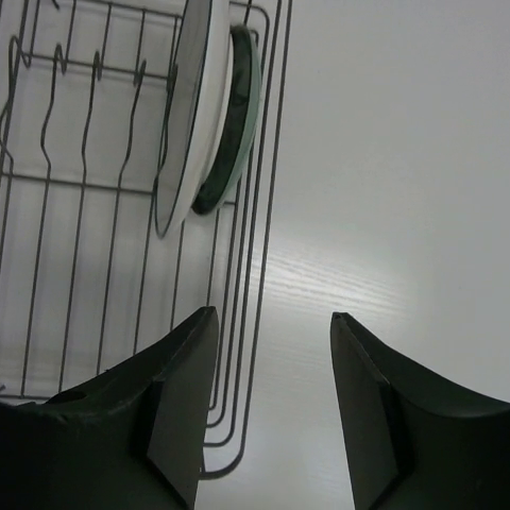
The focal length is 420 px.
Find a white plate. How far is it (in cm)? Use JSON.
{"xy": [197, 108], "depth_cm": 22.5}
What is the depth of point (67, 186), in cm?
38.4
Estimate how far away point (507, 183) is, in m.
0.461
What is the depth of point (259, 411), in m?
0.407
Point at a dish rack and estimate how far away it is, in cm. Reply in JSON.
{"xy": [56, 281], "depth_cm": 38.0}
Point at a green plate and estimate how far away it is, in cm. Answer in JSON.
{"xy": [245, 87], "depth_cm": 27.6}
